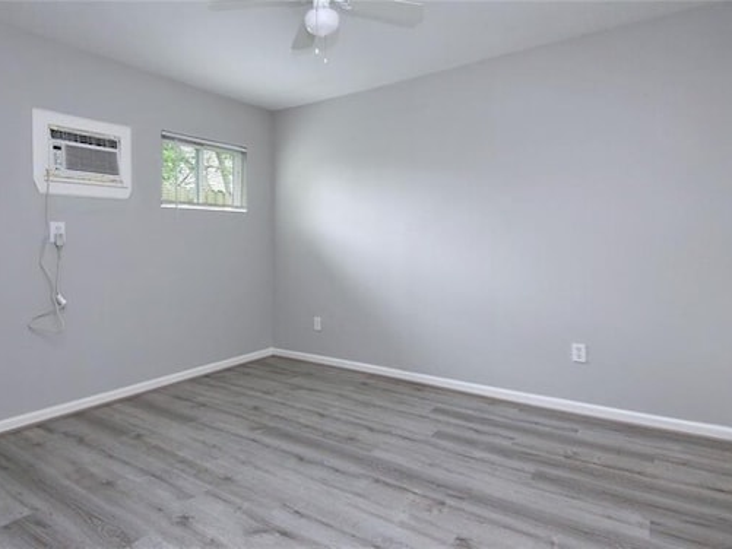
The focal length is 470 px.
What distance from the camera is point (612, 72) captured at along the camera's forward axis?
297cm

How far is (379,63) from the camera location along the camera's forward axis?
338cm

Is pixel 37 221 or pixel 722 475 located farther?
pixel 37 221

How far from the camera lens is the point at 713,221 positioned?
108 inches

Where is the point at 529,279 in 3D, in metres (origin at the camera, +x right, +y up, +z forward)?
(1.10, -0.03, 3.29)

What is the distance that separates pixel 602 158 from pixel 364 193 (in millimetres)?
1776

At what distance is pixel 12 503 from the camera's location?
193 centimetres

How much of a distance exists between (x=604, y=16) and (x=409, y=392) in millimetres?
2679

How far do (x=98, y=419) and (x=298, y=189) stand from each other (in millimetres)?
2536

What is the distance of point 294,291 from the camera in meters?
4.49

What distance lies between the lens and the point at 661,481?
226 centimetres

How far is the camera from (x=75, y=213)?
3.01 meters

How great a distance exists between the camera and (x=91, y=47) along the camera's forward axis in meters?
2.99

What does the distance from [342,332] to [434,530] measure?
97.1 inches

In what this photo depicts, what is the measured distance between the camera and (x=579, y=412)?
314 centimetres

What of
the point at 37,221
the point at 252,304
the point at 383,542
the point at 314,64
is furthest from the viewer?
the point at 252,304

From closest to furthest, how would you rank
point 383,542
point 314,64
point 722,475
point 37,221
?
point 383,542, point 722,475, point 37,221, point 314,64

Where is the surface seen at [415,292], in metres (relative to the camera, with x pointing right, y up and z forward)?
(0.38, -0.14, 3.77)

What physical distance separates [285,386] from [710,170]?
3.05 m

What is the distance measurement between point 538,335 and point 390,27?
7.16ft

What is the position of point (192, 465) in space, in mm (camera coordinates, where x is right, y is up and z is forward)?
(-876, -957, 2321)

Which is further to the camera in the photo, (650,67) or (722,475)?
(650,67)

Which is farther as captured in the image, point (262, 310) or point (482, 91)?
point (262, 310)
